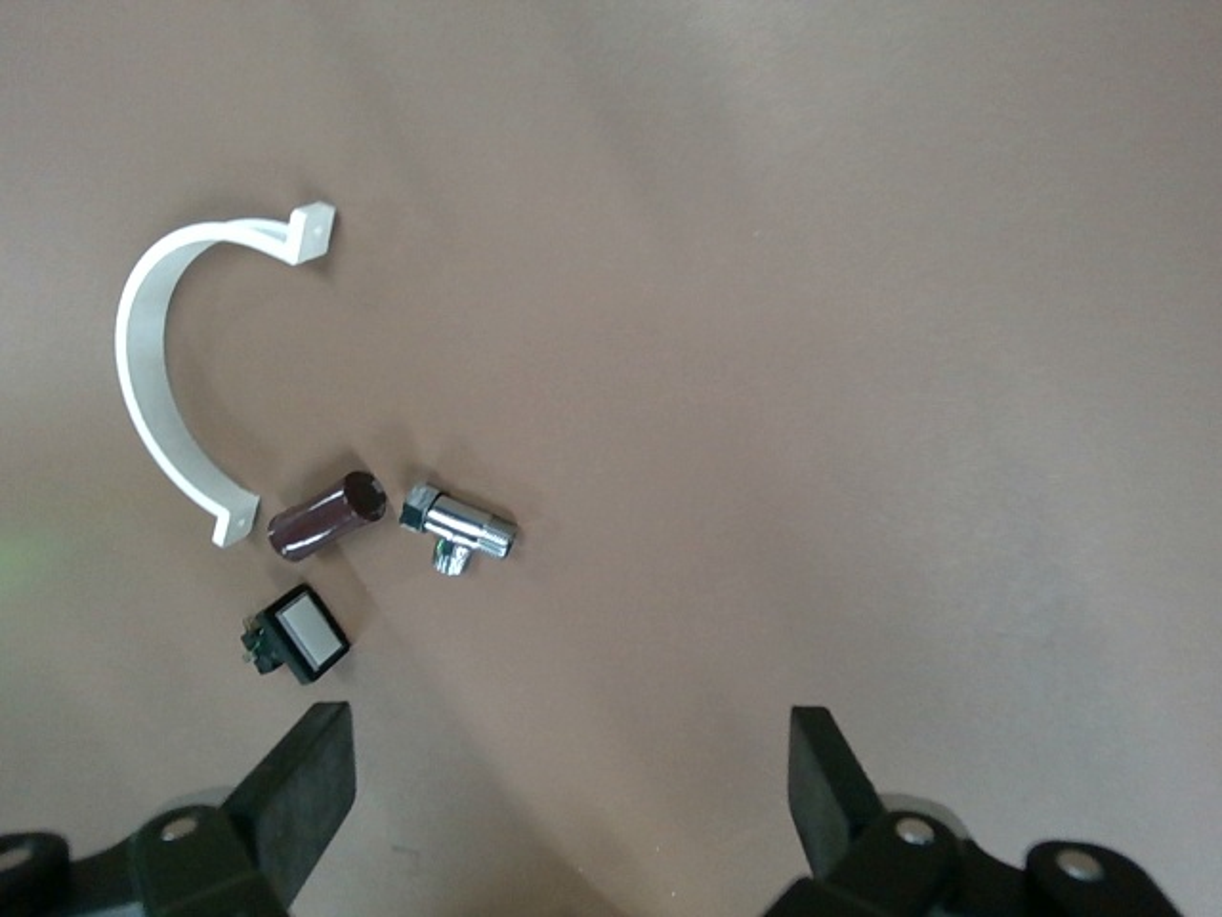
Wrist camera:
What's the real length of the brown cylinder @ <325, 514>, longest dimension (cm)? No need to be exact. 7
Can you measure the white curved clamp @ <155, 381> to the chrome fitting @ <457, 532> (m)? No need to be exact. 0.19
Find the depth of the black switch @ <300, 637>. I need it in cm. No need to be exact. 42
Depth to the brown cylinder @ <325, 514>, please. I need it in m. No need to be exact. 0.39
